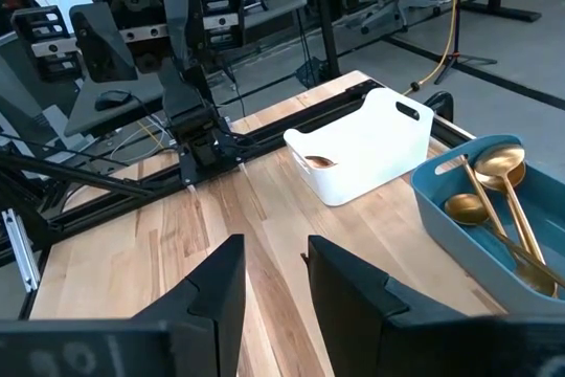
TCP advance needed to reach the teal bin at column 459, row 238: 20.1 cm
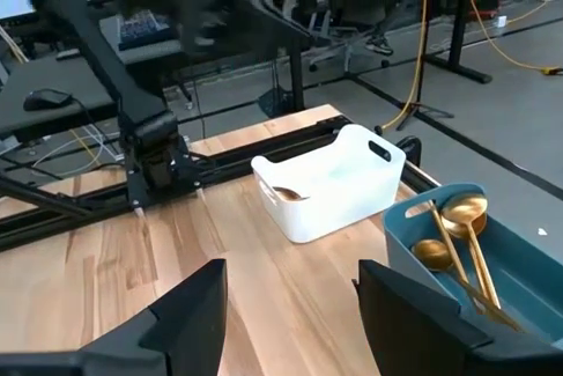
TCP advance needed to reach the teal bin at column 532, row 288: 25.4 cm
